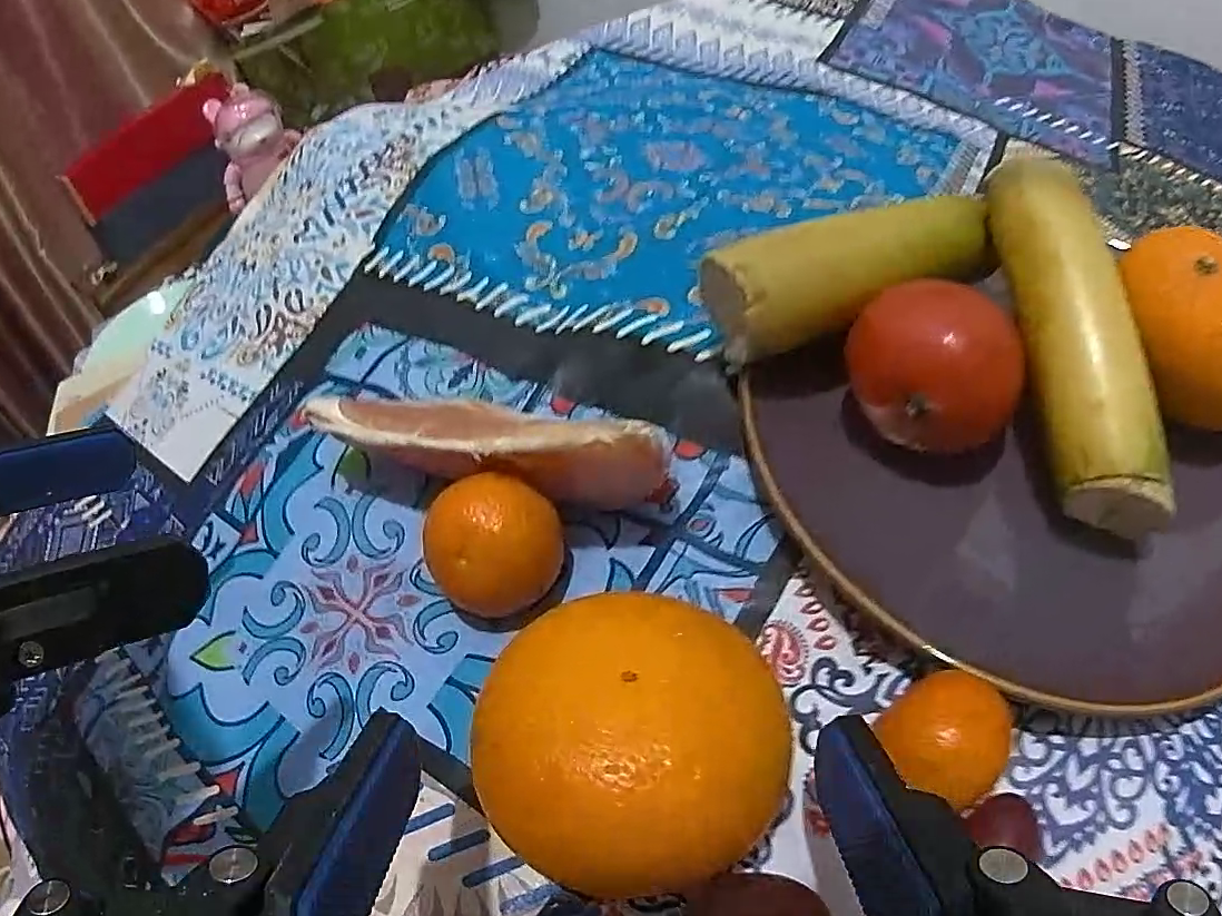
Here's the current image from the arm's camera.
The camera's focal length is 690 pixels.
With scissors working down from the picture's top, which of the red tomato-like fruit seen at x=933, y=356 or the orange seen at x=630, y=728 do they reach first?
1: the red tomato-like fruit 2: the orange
1
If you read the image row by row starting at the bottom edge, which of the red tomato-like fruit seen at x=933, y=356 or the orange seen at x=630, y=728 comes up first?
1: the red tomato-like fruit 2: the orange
2
